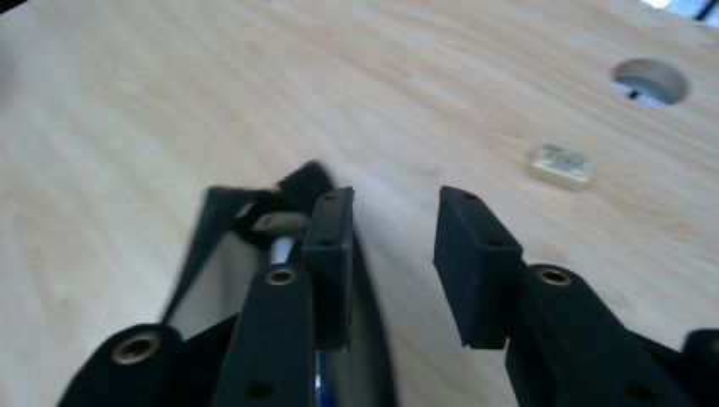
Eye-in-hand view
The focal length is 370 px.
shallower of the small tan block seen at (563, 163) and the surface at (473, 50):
the small tan block seen at (563, 163)
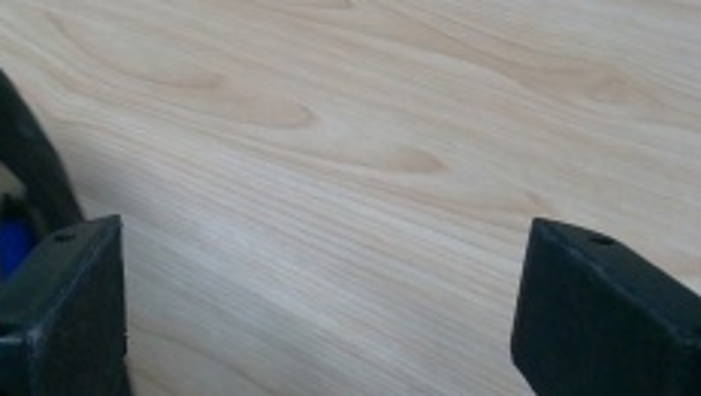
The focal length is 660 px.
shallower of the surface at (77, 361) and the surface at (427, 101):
the surface at (77, 361)
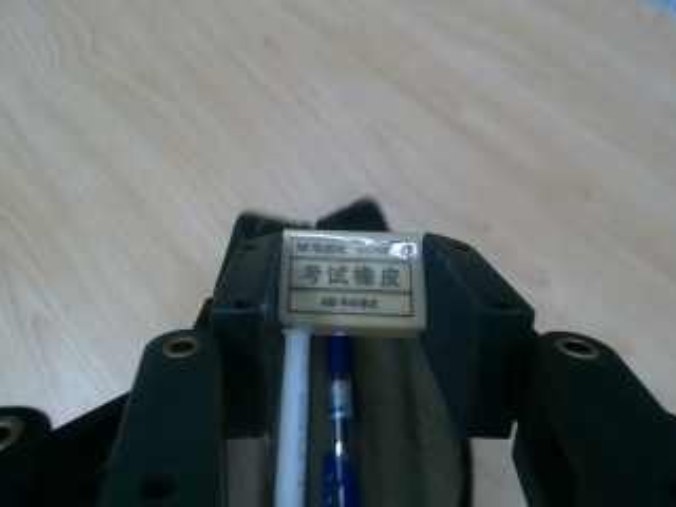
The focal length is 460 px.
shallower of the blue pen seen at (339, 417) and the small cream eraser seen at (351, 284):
the small cream eraser
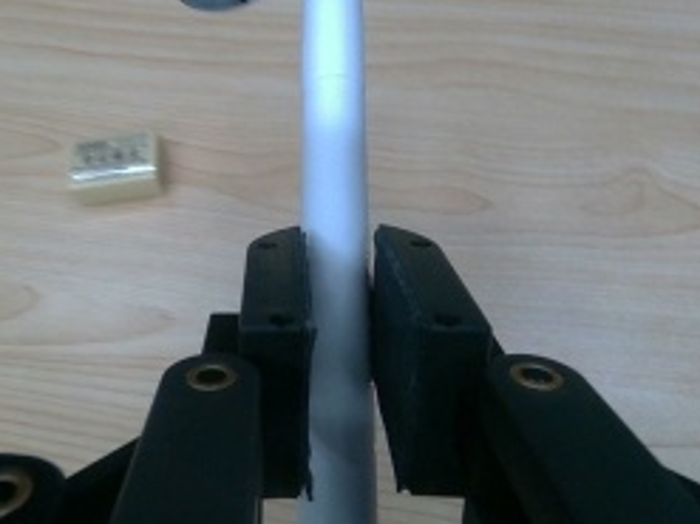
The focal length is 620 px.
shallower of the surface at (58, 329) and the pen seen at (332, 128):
the pen seen at (332, 128)
